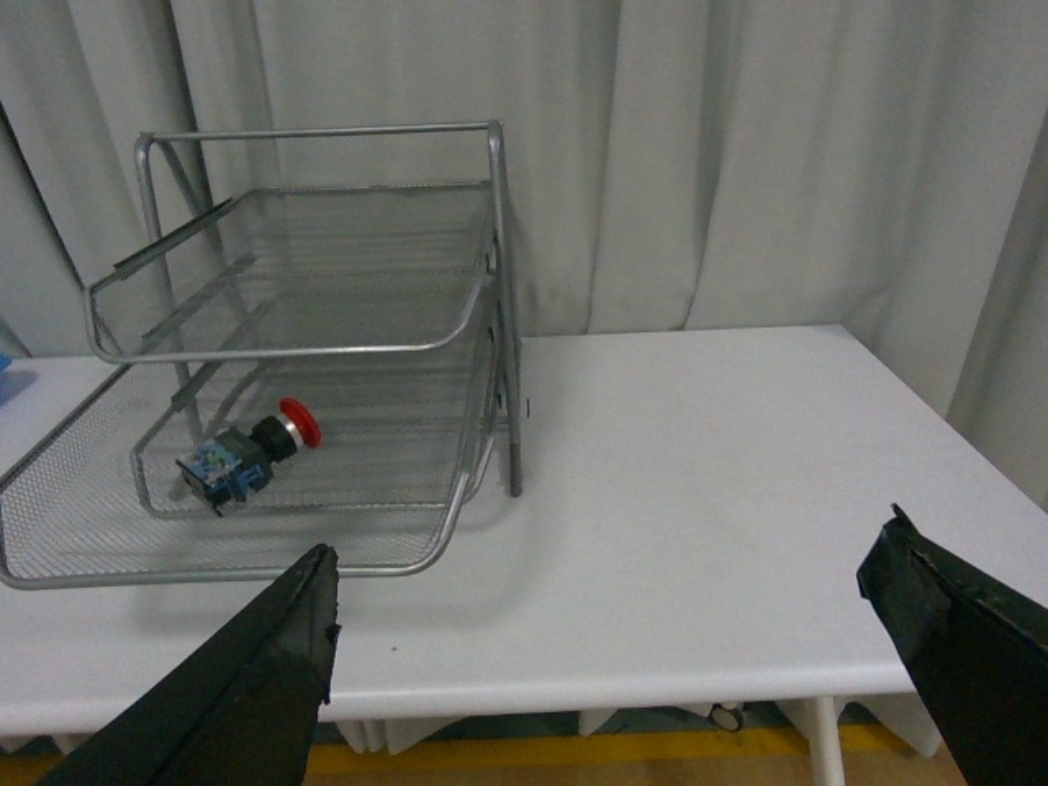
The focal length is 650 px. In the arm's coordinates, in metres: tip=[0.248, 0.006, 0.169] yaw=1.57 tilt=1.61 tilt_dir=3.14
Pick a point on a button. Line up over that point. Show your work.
Button: at (251, 454)
Spot straight below the gripper: below the picture
Gap right in the picture ≈ -0.170 m
Gap up in the picture ≈ 0.239 m
Picture right, in the arm's axes = (cos(yaw), sin(yaw)) = (cos(1.57), sin(1.57)) = (0.001, 1.000)
Picture up, in the arm's axes = (-sin(yaw), cos(yaw)) = (-1.000, 0.001)
Move = gap right × picture right + gap up × picture up = -0.170 × (0.001, 1.000) + 0.239 × (-1.000, 0.001) = (-0.239, -0.170) m
Target = tip + move = (0.248, 0.006) + (-0.239, -0.170) = (0.009, -0.164) m
Length of the move = √((-0.239)² + (-0.170)²) = 0.293 m
Lined up before moving (within 0.02 m)? 0.293 ≥ 0.02, so no
